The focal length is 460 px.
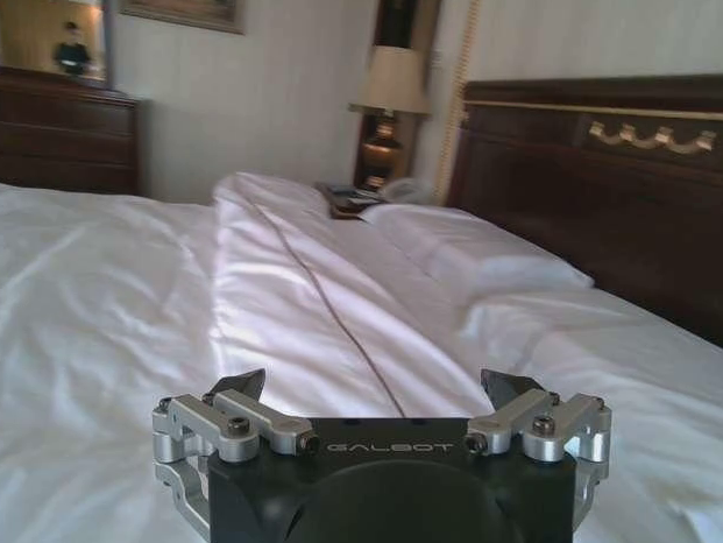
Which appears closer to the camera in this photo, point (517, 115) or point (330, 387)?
point (330, 387)

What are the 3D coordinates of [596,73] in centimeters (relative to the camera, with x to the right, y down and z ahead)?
(64.5, -54.2, 126.1)

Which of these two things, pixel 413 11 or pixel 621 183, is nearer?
pixel 621 183

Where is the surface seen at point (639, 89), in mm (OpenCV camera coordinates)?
(653, -429, 1081)

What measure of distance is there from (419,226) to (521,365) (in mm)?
675

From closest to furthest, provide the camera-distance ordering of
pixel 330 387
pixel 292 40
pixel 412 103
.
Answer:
pixel 330 387 < pixel 412 103 < pixel 292 40

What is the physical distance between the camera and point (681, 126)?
0.995m

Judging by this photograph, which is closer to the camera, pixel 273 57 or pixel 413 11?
pixel 413 11

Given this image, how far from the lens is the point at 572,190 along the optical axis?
128.1cm

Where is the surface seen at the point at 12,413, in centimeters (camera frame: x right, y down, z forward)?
(-42.3, 17.1, 53.8)

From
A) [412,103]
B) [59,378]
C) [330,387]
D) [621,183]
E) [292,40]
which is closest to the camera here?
[330,387]

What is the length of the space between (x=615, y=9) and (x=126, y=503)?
149.3 cm

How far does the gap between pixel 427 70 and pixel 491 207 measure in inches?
37.45

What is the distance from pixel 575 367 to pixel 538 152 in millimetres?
893

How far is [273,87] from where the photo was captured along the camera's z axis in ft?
10.144

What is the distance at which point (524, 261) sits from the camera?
1.240 m

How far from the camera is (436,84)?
83.65 inches

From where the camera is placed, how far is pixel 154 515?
42.7 centimetres

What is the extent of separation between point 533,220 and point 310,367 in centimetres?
109.7

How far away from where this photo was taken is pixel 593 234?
1.214 meters

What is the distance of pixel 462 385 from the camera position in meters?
0.540

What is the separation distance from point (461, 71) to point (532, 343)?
4.865 feet

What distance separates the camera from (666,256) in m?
1.024
